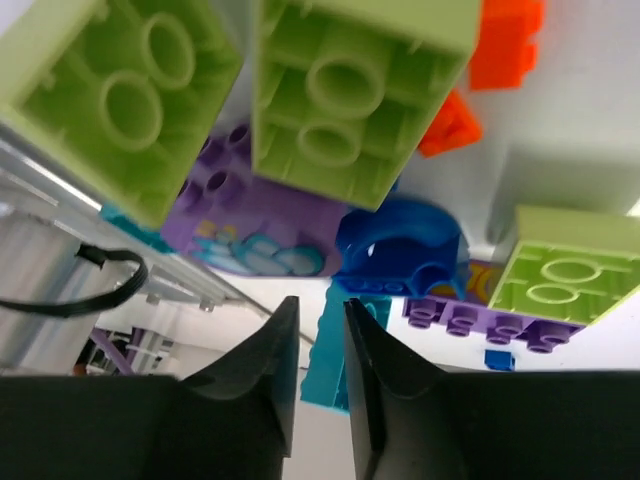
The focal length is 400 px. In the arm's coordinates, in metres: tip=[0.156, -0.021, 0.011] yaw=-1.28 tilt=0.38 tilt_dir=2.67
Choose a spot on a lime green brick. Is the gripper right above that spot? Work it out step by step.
Lime green brick: at (572, 267)
Where the gripper would land: (326, 278)
Gap right in the image ≈ 0.067 m
Gap up in the image ≈ 0.048 m
Image right, in the arm's axes = (cos(yaw), sin(yaw)) = (cos(-1.28), sin(-1.28)) = (0.287, -0.958)
Image up, in the arm's axes = (-sin(yaw), cos(yaw)) = (0.958, 0.287)
Move = gap right × image right + gap up × image up = 0.067 × (0.287, -0.958) + 0.048 × (0.958, 0.287) = (0.065, -0.050) m
Target = tip + move = (0.156, -0.021) + (0.065, -0.050) = (0.221, -0.071) m
Distance to move = √(0.065² + (-0.050)²) = 0.082 m
Lined up (within 0.02 m)? 0.082 ≥ 0.02, so no
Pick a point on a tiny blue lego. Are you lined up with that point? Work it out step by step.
Tiny blue lego: at (405, 249)
Where the gripper would land: (326, 278)
Gap right in the image ≈ 0.026 m
Gap up in the image ≈ 0.019 m
Image right, in the arm's axes = (cos(yaw), sin(yaw)) = (cos(-1.28), sin(-1.28)) = (0.287, -0.958)
Image up, in the arm's axes = (-sin(yaw), cos(yaw)) = (0.958, 0.287)
Move = gap right × image right + gap up × image up = 0.026 × (0.287, -0.958) + 0.019 × (0.958, 0.287) = (0.026, -0.019) m
Target = tip + move = (0.156, -0.021) + (0.026, -0.019) = (0.182, -0.040) m
Distance to move = √(0.026² + (-0.019)²) = 0.032 m
Lined up (within 0.02 m)? 0.032 ≥ 0.02, so no
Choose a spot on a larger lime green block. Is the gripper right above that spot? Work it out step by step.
Larger lime green block: at (116, 85)
Where the gripper would land: (326, 278)
Gap right in the image ≈ -0.035 m
Gap up in the image ≈ 0.095 m
Image right, in the arm's axes = (cos(yaw), sin(yaw)) = (cos(-1.28), sin(-1.28)) = (0.287, -0.958)
Image up, in the arm's axes = (-sin(yaw), cos(yaw)) = (0.958, 0.287)
Move = gap right × image right + gap up × image up = -0.035 × (0.287, -0.958) + 0.095 × (0.958, 0.287) = (0.081, 0.061) m
Target = tip + move = (0.156, -0.021) + (0.081, 0.061) = (0.237, 0.040) m
Distance to move = √(0.081² + 0.061²) = 0.101 m
Lined up (within 0.02 m)? 0.101 ≥ 0.02, so no
